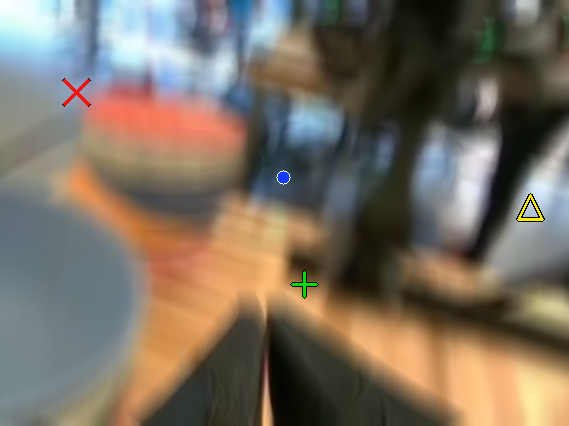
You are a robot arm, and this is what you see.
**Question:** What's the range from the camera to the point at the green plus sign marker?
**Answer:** approx. 82 cm

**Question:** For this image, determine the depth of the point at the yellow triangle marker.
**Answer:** approx. 400 cm

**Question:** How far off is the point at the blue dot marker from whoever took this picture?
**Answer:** approx. 317 cm

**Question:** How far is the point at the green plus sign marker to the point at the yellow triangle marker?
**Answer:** approx. 363 cm

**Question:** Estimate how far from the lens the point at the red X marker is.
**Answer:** approx. 380 cm

